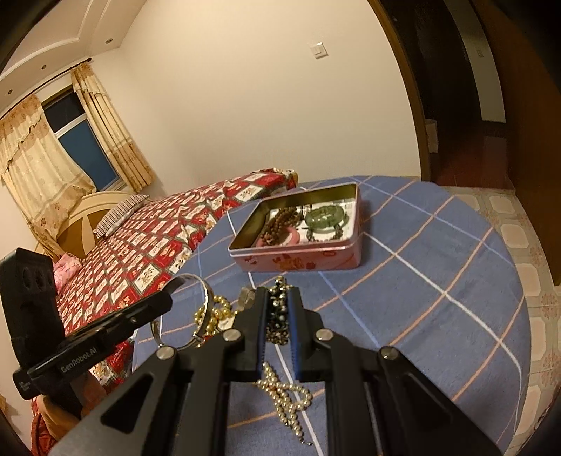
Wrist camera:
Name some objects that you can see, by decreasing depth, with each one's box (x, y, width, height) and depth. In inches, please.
1. striped pillow: [93, 194, 56, 45], 60.3 in
2. bed: [57, 169, 241, 223], 26.5 in
3. pink bangle: [256, 226, 44, 21], 14.1 in
4. pink metal tin box: [229, 183, 133, 89], 13.6 in
5. green jade bracelet: [304, 205, 45, 37], 13.4 in
6. pearl necklace: [194, 276, 119, 169], 4.3 in

